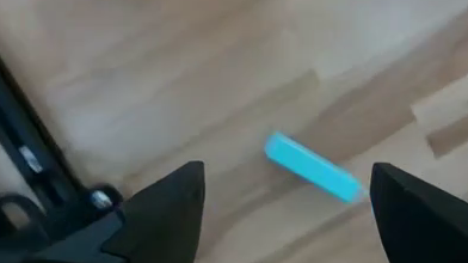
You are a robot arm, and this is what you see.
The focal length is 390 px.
- Sorting detections by x ascending, would the teal block at (x=315, y=167) come after or before an object sitting exactly at the image centre?
- After.
- To look directly at the teal block at (x=315, y=167), should a person facing the camera head-on turn right or left?
- Left.
